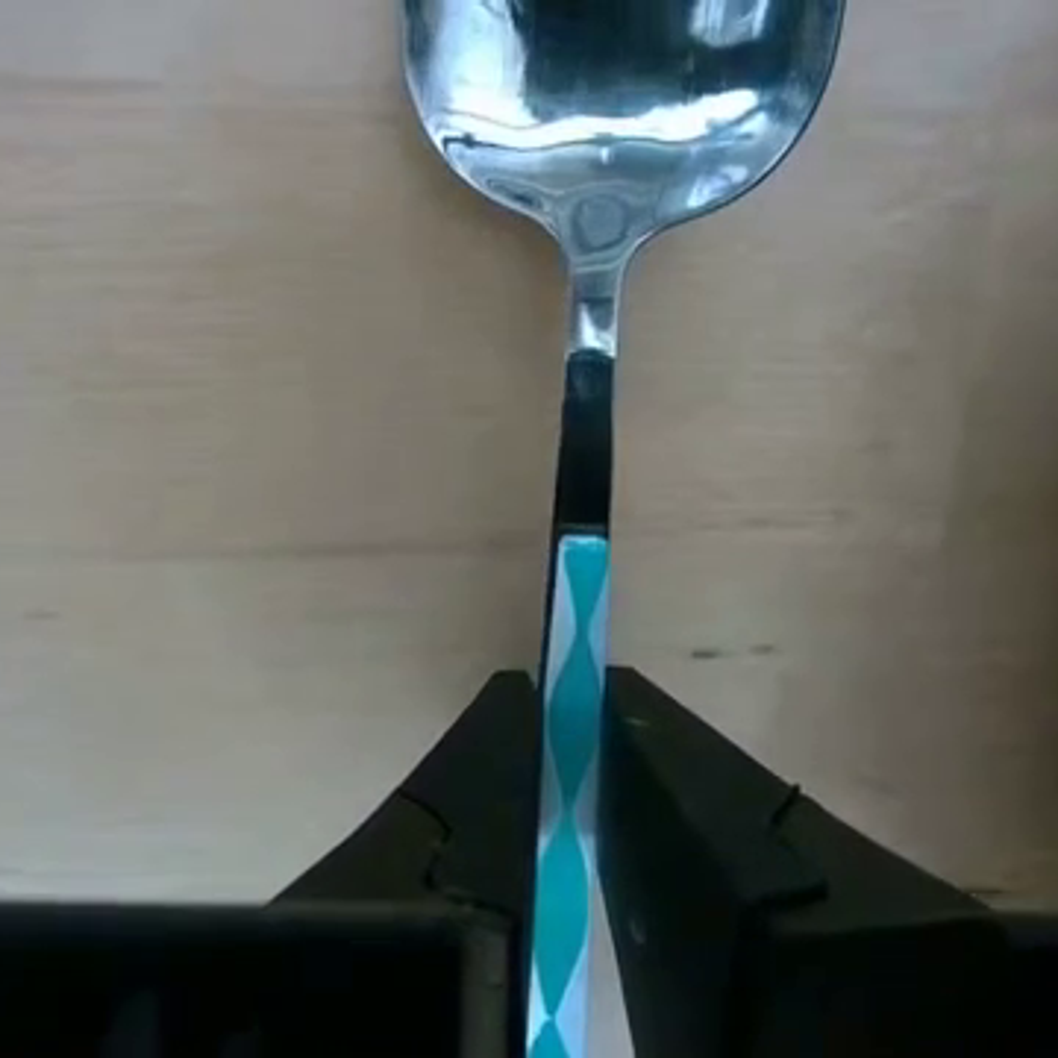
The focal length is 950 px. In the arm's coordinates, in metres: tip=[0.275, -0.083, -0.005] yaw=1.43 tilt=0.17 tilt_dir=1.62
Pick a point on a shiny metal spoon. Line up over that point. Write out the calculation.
Shiny metal spoon: at (612, 107)
Going straight down, the gripper lands at: (530, 681)
Error right in the picture ≈ 0.006 m
Error up in the picture ≈ 0.063 m
Picture right, in the arm's axes = (cos(yaw), sin(yaw)) = (cos(1.43), sin(1.43)) = (0.140, 0.990)
Picture up, in the arm's axes = (-sin(yaw), cos(yaw)) = (-0.990, 0.140)
Move = error right · picture right + error up · picture up = 0.006 · (0.140, 0.990) + 0.063 · (-0.990, 0.140) = (-0.062, 0.015) m
Target = tip + move = (0.275, -0.083) + (-0.062, 0.015) = (0.213, -0.068) m
Length of the move = √((-0.062)² + 0.015²) = 0.064 m
Already lined up (within 0.02 m)? 0.064 ≥ 0.02, so no
